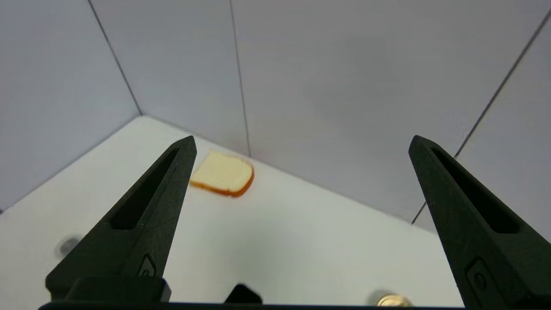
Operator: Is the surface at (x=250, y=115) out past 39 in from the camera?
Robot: No
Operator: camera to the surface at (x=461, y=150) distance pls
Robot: 0.429 m
